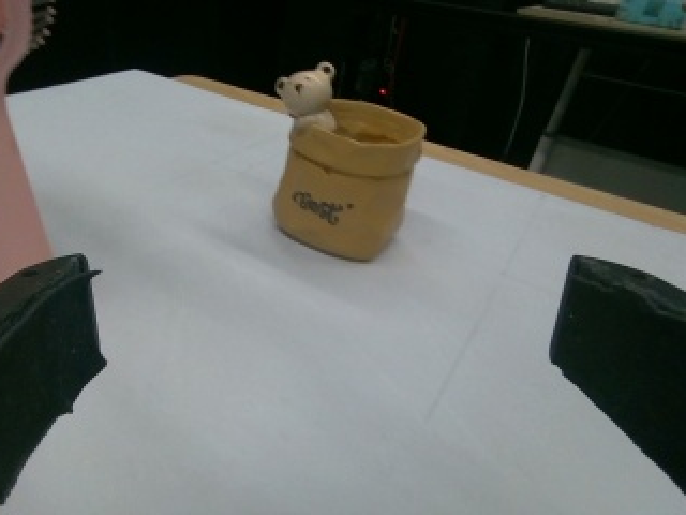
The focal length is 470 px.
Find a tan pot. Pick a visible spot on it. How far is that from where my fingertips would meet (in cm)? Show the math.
Where the fingertips would meet: pixel (320, 293), depth: about 11.2 cm
Tan pot: pixel (350, 166), depth: about 25.2 cm
Forward = object depth - fingertip depth = 25.2 - 11.2 = 14.0 cm
Right of the fingertips: about 2.7 cm
Down from the fingertips: about -5.8 cm
Straight-line distance = sqrt(forward^2 + right^2 + down^2) = sqrt(14.0^2 + 2.7^2 + (-5.8)^2) = 15.4 cm
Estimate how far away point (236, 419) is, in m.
0.189
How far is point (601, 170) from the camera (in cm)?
145.7
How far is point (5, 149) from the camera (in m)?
0.190
